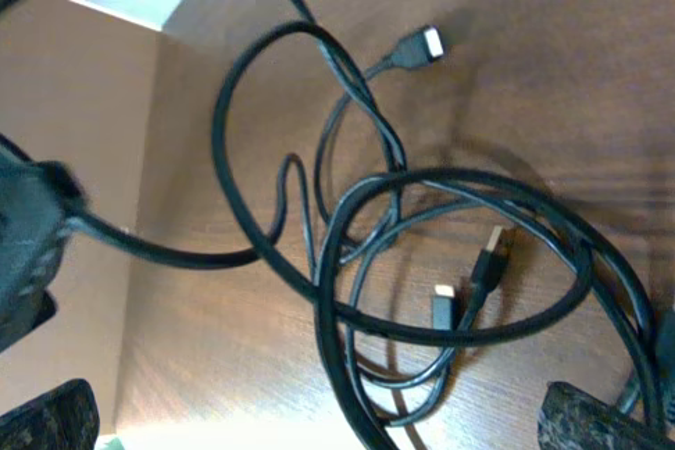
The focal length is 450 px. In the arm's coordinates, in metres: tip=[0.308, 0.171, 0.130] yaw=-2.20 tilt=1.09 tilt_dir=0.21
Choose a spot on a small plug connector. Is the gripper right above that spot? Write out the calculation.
Small plug connector: at (420, 49)
Where the gripper would land: (618, 382)
Gap right in the picture ≈ -0.080 m
Gap up in the picture ≈ 0.187 m
Picture right, in the arm's axes = (cos(yaw), sin(yaw)) = (cos(-2.20), sin(-2.20)) = (-0.589, -0.808)
Picture up, in the arm's axes = (-sin(yaw), cos(yaw)) = (0.808, -0.589)
Move = gap right × picture right + gap up × picture up = -0.080 × (-0.589, -0.808) + 0.187 × (0.808, -0.589) = (0.198, -0.046) m
Target = tip + move = (0.308, 0.171) + (0.198, -0.046) = (0.506, 0.125) m
Distance to move = √(0.198² + (-0.046)²) = 0.203 m
Lined up (within 0.02 m)? 0.203 ≥ 0.02, so no
